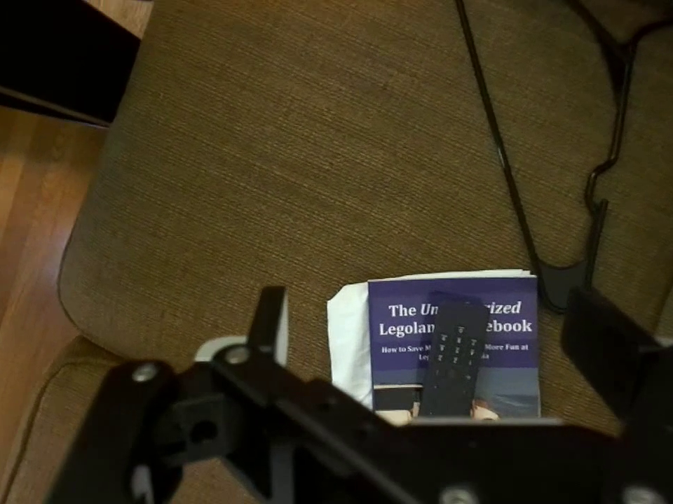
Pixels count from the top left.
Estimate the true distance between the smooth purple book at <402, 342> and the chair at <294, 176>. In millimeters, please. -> 192
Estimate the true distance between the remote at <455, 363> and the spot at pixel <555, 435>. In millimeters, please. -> 382
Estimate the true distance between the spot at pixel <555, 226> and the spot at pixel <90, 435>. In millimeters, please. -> 470
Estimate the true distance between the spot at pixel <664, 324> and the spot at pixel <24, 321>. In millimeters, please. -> 1096
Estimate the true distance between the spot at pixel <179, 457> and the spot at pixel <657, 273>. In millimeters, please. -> 497
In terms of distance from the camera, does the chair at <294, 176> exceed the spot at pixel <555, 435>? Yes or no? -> Yes
